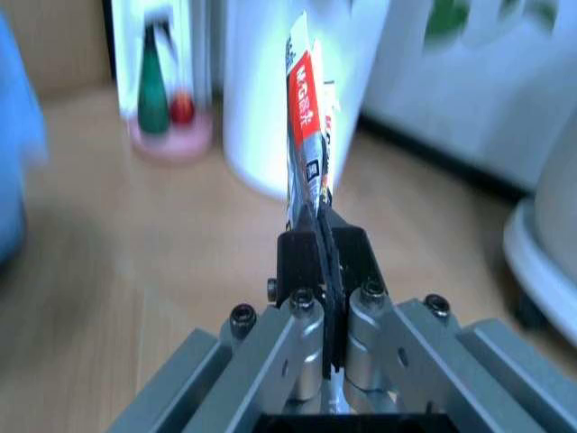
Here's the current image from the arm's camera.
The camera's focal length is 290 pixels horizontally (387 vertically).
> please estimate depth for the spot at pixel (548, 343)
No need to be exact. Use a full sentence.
The camera sees the spot at pixel (548, 343) at a depth of 57 cm.
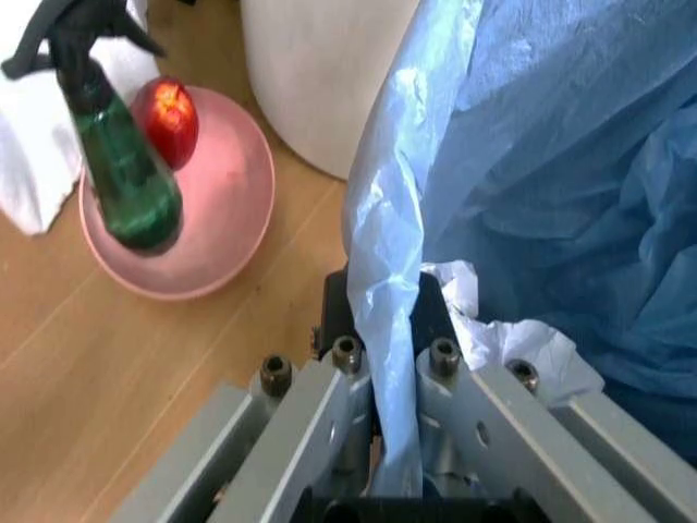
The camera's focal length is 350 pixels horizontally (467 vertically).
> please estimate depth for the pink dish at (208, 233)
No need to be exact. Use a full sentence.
The camera sees the pink dish at (208, 233) at a depth of 43 cm.
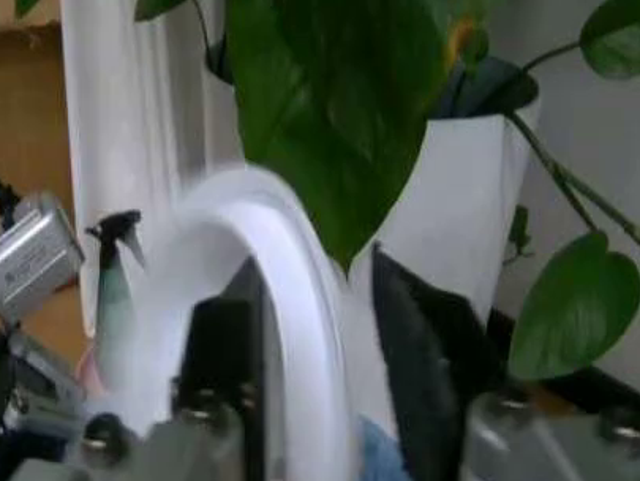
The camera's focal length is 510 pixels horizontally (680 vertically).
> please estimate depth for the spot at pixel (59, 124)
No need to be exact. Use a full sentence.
The camera sees the spot at pixel (59, 124) at a depth of 92 cm.
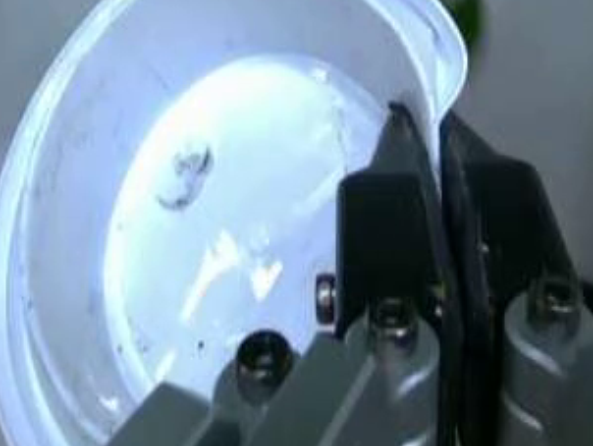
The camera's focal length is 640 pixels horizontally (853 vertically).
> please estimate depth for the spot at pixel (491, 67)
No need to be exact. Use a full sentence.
The camera sees the spot at pixel (491, 67) at a depth of 78 cm.
